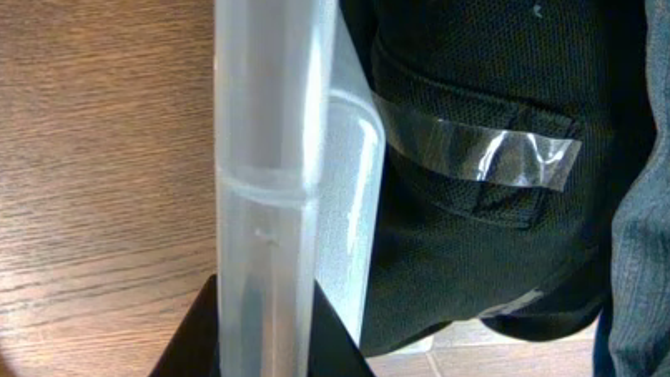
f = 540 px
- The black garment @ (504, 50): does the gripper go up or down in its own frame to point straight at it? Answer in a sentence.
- Move the gripper up.
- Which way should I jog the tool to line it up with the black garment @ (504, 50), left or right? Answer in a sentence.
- Pretty sure it's right.
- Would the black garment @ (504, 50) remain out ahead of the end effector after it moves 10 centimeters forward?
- no
